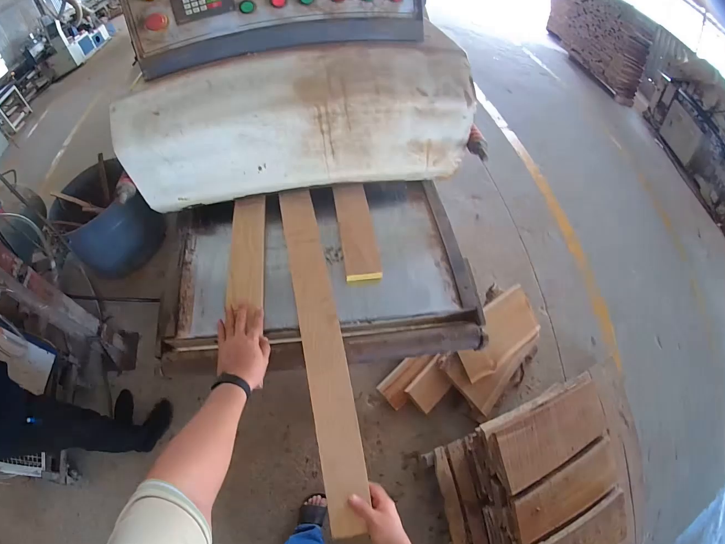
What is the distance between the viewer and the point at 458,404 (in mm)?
1530

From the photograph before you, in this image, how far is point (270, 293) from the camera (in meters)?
0.710

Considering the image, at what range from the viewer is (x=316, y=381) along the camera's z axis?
22.83 inches

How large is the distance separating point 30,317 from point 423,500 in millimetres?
2440

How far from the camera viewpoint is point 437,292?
71.8 cm

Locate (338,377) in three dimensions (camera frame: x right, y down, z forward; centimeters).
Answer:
(-4.1, 19.1, 59.3)

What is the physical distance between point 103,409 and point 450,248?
5.475 ft

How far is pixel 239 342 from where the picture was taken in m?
0.567

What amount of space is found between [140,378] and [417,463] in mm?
1377

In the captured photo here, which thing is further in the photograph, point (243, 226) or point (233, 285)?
point (243, 226)

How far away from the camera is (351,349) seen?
2.126ft

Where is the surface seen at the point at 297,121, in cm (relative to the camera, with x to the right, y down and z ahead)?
(-11.0, -28.8, 59.1)

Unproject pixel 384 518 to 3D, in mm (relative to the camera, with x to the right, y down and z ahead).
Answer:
(57, 387, 440)

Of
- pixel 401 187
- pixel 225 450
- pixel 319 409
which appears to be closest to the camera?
pixel 225 450

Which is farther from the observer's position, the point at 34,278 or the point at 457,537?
the point at 457,537

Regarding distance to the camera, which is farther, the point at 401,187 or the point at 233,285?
the point at 401,187

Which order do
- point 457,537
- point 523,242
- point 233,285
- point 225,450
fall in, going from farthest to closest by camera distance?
point 523,242 → point 457,537 → point 233,285 → point 225,450

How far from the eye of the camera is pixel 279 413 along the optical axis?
4.229 ft

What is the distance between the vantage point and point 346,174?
2.449ft

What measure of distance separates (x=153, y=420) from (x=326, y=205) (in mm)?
1215

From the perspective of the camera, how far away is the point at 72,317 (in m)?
1.018

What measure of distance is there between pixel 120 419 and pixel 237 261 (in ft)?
3.838

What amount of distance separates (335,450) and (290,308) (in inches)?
11.78
